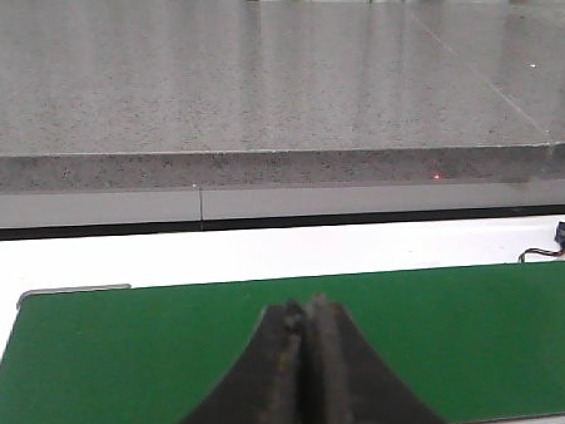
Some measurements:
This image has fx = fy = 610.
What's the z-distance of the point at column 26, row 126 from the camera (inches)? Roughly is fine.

Approx. 25 in

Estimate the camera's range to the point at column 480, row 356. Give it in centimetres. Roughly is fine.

Approx. 42 cm

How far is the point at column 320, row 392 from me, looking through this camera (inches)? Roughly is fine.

Approx. 4 in

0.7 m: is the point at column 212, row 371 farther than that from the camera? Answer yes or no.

No

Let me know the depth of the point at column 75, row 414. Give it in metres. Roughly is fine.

Approx. 0.37 m

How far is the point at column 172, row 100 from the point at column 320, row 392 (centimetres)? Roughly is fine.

Approx. 65 cm

